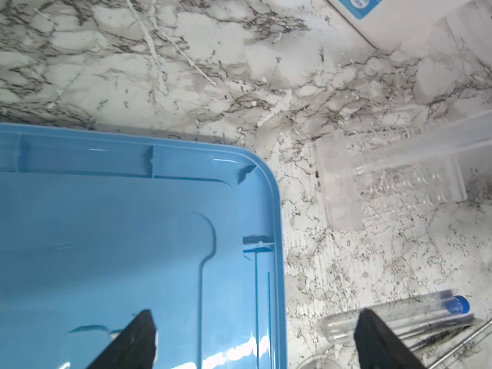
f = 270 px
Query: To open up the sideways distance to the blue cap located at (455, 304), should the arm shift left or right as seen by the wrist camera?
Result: left
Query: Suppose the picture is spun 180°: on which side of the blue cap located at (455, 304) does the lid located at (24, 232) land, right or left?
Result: right
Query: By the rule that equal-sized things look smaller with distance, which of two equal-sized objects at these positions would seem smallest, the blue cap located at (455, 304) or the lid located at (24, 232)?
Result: the blue cap
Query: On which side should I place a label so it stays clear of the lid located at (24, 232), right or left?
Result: right
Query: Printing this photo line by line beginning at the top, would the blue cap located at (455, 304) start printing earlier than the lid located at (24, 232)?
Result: no
